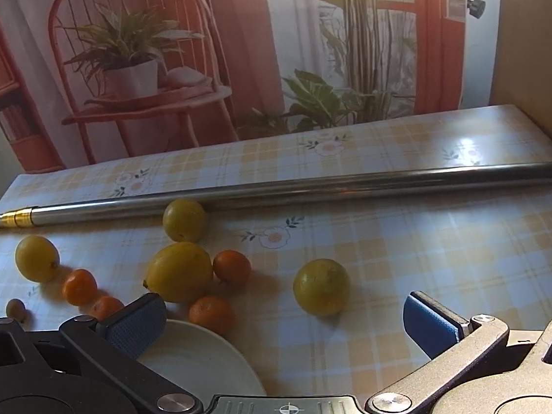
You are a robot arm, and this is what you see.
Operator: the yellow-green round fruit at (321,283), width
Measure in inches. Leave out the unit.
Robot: 1.8
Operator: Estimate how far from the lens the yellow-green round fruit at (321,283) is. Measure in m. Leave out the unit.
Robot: 0.284
